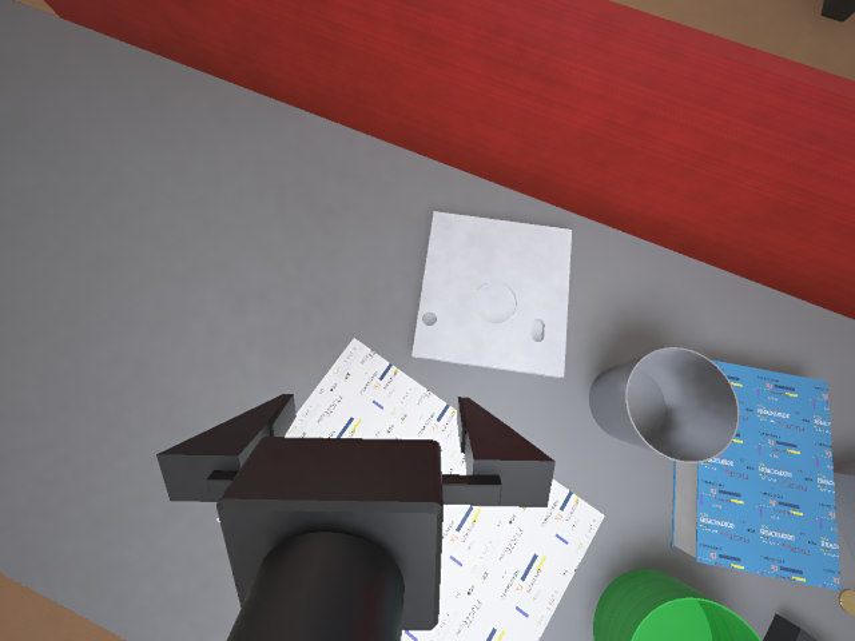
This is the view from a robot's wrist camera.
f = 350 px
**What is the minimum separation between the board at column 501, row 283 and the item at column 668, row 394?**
3.1 centimetres.

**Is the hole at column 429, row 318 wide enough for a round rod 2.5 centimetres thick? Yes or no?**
No.

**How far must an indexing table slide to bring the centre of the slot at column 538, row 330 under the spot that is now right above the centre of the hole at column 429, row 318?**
11.1 centimetres.

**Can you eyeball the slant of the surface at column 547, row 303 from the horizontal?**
0 deg.

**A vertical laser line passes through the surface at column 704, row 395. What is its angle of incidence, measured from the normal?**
85 deg.

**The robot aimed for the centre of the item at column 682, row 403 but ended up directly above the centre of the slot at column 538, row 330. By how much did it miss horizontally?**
11.4 centimetres.

